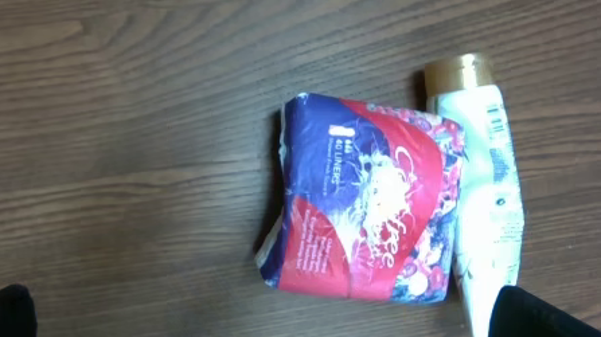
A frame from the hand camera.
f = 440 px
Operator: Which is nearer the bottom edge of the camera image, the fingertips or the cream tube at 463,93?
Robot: The fingertips
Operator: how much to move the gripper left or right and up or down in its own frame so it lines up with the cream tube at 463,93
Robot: 148 mm right / 24 mm down
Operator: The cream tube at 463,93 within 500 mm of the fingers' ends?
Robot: Yes
